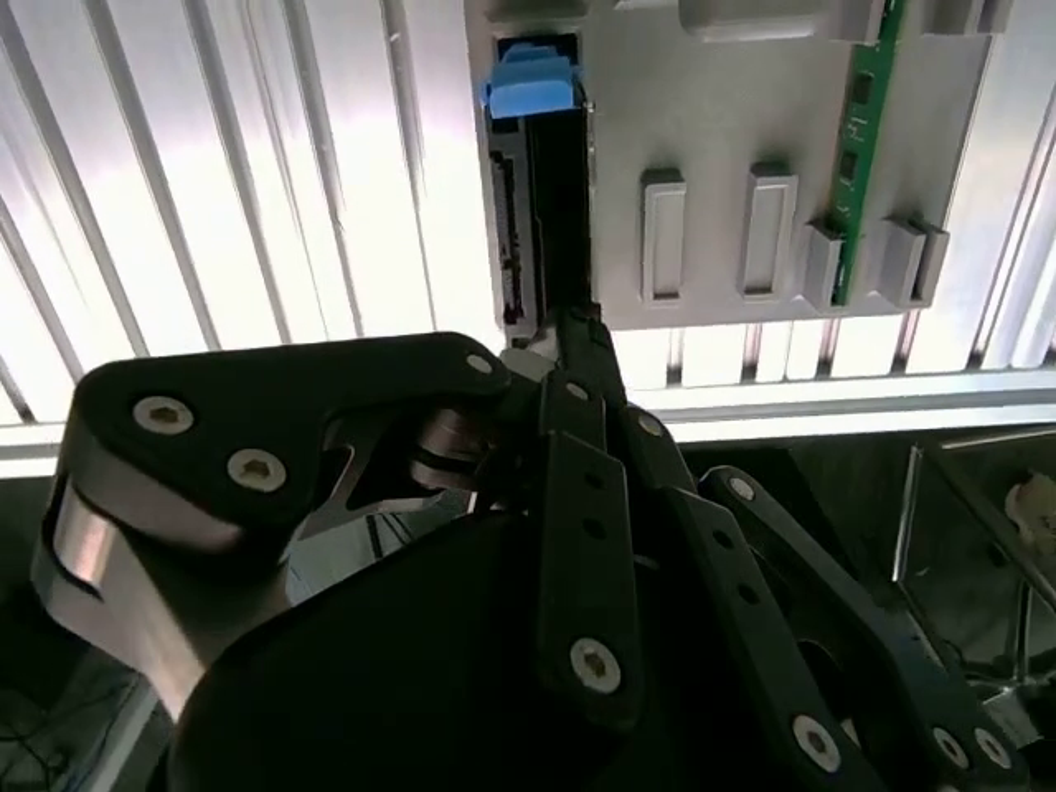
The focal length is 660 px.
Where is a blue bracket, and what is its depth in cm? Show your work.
Position in the image: (533, 78)
Opposite edges: (489, 80), (576, 80)
Size in pixels = 576 − 489 = 87 px
Physical size ≈ 1.7 cm
Depth = focal length × physical size / size in pixels = 660 × 1.7 / 87 = 12.9 cm
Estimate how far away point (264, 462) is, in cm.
7.6
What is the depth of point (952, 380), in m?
0.344
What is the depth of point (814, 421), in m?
0.360
